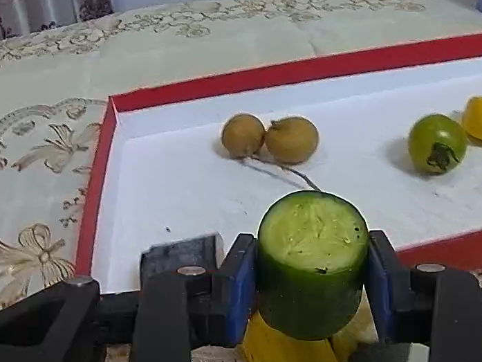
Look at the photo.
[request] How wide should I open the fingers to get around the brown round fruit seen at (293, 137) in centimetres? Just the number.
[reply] 3.1
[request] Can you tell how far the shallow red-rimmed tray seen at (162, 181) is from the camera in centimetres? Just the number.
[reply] 30.4
